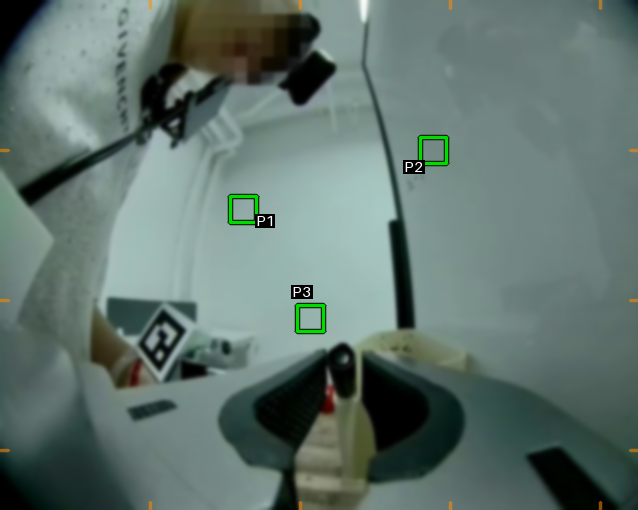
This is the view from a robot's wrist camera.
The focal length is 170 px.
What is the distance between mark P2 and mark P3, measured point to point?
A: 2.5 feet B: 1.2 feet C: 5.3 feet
C
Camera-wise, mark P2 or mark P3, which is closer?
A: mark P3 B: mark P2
B
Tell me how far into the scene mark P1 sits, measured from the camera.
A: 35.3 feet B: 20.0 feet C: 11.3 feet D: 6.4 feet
D
